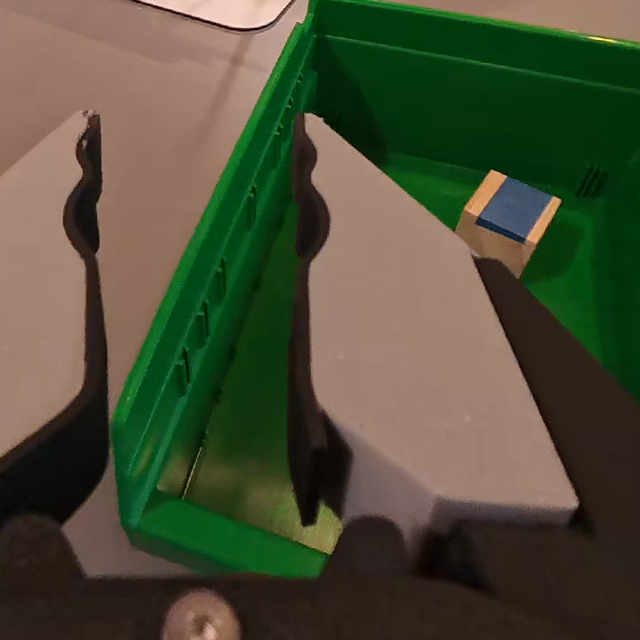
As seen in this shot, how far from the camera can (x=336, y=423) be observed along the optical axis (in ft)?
0.248

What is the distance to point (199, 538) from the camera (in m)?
0.247

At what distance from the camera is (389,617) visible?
58mm

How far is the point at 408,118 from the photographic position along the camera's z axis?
41.5cm

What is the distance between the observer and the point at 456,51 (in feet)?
1.232

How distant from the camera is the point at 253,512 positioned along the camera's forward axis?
1.004 feet

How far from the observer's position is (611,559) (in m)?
0.070

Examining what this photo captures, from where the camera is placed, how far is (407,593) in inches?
2.36

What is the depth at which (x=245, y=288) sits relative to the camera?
1.115ft

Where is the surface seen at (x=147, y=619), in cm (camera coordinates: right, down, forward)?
(-1.4, 2.2, 5.5)
